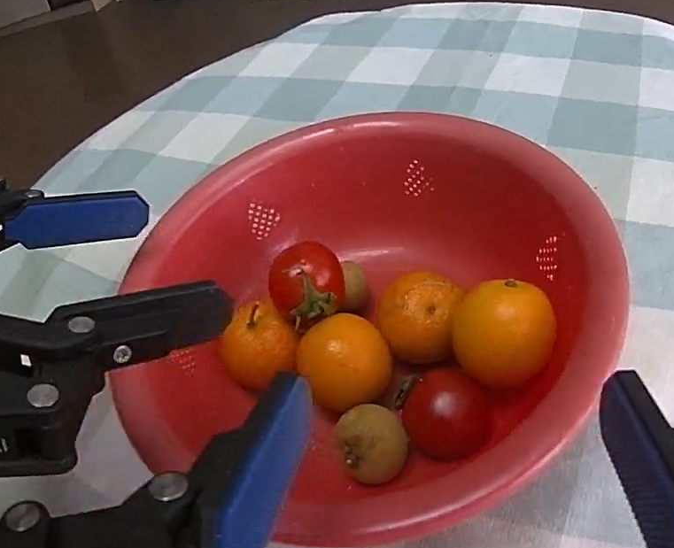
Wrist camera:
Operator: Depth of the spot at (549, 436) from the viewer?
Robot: 13.5 cm.
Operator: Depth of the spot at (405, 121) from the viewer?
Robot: 25.0 cm.
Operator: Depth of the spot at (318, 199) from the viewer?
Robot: 26.9 cm.
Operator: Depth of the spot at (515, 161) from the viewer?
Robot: 21.7 cm.
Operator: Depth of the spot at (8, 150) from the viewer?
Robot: 174.0 cm.
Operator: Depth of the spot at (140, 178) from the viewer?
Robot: 37.5 cm.
